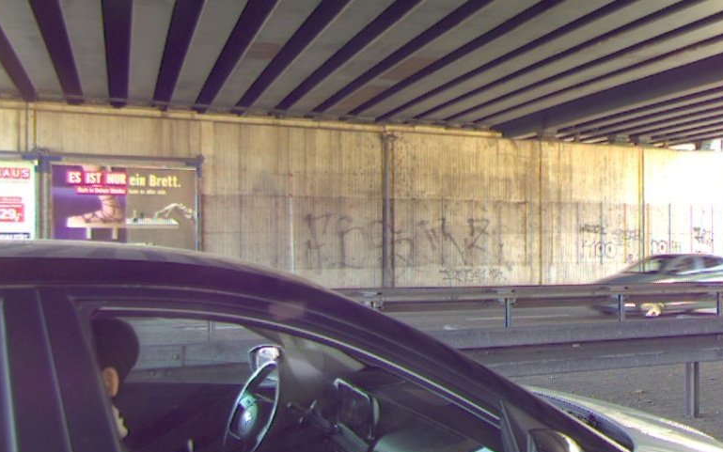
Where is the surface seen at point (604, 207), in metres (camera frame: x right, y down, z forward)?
(8.28, -0.62, 30.86)

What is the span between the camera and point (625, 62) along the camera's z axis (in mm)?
20228

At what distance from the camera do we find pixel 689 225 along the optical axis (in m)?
32.3

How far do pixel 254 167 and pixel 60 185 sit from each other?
4.91 meters

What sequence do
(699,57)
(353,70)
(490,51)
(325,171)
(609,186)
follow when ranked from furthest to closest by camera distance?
(609,186), (325,171), (353,70), (699,57), (490,51)

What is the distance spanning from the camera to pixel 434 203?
93.2ft

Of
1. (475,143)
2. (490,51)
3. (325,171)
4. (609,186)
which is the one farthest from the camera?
(609,186)

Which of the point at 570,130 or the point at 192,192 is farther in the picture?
the point at 570,130

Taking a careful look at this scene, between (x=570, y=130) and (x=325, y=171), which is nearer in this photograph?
(x=325, y=171)

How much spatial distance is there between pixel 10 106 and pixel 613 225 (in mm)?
18705

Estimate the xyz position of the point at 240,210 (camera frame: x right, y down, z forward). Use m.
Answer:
(-3.24, -0.42, 26.17)

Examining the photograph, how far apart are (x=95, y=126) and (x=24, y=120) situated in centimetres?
158

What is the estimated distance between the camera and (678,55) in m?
18.9

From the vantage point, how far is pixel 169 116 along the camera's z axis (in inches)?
1003

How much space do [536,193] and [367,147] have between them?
6054 millimetres

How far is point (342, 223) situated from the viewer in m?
27.3

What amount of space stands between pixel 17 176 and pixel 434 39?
1175cm

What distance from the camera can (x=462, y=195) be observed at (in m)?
28.8

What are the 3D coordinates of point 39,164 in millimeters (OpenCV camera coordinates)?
(-7820, -1443, 24257)

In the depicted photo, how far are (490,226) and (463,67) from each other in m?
7.95

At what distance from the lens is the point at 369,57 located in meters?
19.7

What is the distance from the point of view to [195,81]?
86.4 ft

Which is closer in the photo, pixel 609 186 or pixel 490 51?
pixel 490 51
